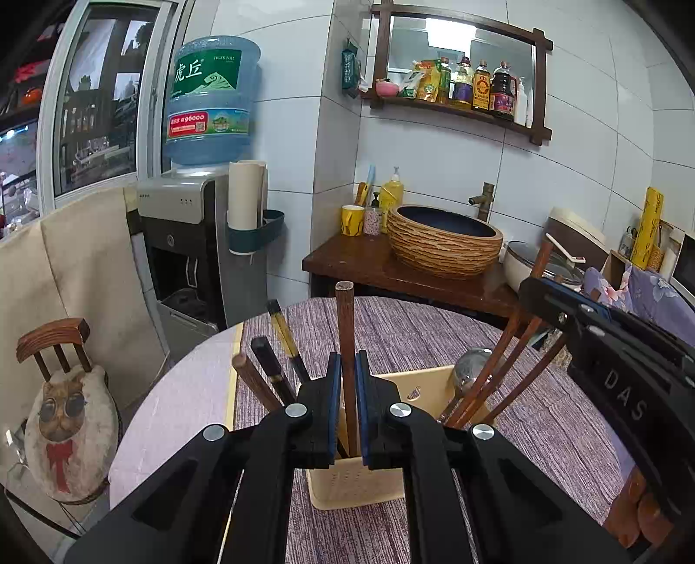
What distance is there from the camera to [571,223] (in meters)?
0.662

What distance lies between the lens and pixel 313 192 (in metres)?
0.733

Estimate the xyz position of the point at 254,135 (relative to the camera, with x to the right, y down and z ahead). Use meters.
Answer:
(-0.291, -0.484, 0.687)

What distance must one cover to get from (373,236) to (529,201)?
2.225 ft

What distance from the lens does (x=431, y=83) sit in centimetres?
70.8

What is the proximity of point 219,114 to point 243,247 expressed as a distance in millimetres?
358

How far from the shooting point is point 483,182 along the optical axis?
35.30 inches

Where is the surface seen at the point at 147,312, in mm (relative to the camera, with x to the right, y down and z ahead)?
(-697, 75, 734)

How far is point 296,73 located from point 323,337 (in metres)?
0.721

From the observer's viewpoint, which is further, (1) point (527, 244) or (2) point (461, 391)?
(1) point (527, 244)

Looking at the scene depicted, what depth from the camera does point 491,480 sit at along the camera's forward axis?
0.044 metres

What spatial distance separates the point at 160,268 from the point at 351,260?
2.022 ft

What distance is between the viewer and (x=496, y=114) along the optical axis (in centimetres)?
67.9

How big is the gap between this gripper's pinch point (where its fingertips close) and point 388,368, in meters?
0.301

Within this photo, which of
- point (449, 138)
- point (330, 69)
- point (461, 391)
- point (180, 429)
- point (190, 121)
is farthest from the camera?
point (449, 138)

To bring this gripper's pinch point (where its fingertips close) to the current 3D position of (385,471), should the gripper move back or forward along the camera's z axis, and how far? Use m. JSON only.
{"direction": "forward", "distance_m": 0.029}

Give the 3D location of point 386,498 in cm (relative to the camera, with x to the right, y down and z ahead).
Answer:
(4.1, 22.3, 22.0)

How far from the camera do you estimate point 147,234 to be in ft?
2.044

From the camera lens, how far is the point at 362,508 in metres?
0.214

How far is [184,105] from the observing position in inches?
17.61

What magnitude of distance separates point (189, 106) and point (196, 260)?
1.371 ft

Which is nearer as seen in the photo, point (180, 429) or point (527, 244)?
point (180, 429)

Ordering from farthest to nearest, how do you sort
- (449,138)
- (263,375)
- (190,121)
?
(449,138), (190,121), (263,375)

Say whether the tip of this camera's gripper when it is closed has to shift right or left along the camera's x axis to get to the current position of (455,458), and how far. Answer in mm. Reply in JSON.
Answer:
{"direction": "right", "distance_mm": 32}

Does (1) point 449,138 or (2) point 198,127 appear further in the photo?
(1) point 449,138

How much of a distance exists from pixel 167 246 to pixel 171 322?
0.286m

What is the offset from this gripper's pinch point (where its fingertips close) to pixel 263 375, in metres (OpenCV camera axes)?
(-0.125, 0.089, 0.235)
